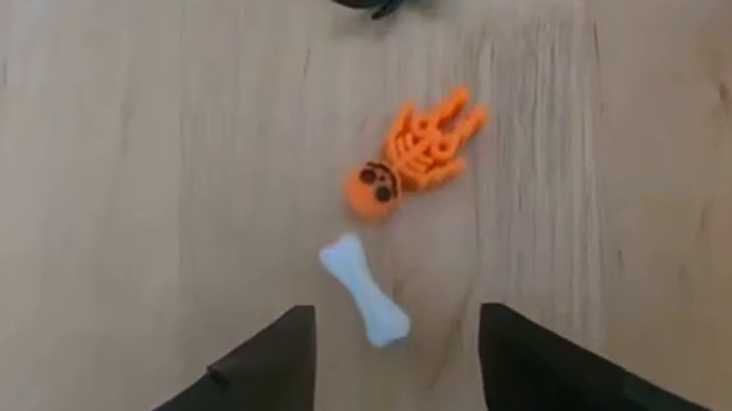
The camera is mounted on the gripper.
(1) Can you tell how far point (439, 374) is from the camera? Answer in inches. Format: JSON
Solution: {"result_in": 5.0}
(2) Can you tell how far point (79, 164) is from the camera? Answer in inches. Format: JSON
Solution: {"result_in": 5.0}
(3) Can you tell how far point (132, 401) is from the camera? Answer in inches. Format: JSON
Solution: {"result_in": 4.8}
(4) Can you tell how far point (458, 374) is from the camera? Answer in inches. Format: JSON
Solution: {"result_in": 5.0}
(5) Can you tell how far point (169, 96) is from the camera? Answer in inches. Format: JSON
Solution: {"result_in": 5.1}
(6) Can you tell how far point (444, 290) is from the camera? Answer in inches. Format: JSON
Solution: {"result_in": 5.1}
